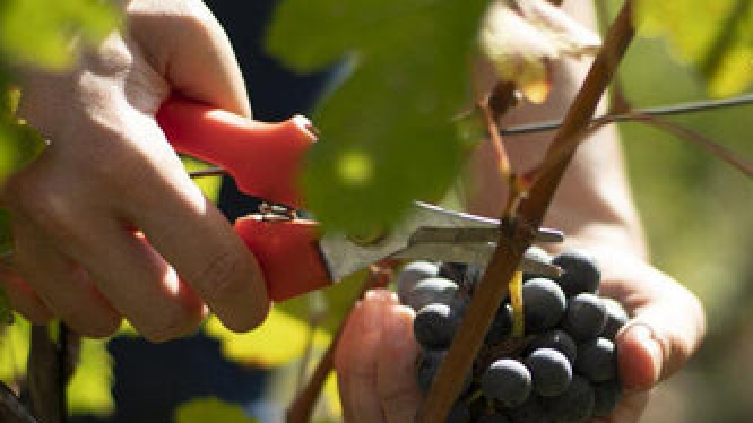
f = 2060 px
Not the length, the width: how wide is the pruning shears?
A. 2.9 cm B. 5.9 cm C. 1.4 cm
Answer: B.
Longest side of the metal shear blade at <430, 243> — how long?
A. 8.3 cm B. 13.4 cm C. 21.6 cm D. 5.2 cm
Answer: A.
